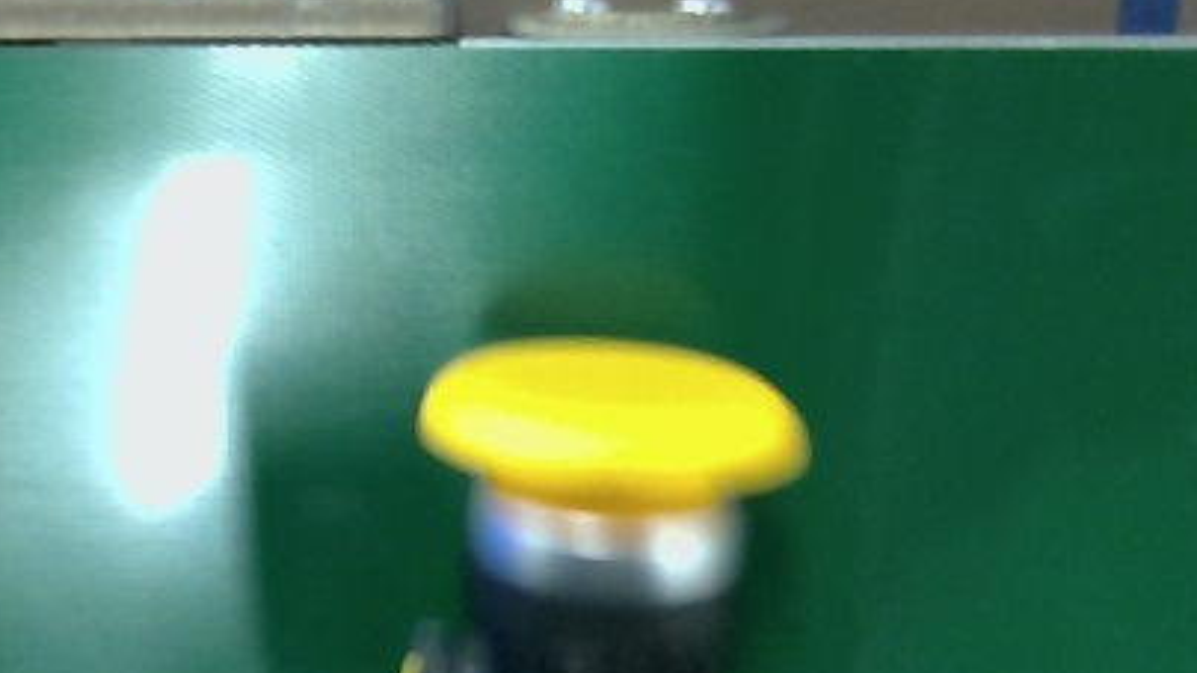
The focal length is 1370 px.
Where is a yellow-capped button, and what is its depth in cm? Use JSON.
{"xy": [597, 425], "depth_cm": 15.6}
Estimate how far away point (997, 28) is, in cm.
22.8
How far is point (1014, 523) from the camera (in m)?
0.176
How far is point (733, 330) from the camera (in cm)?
17.1
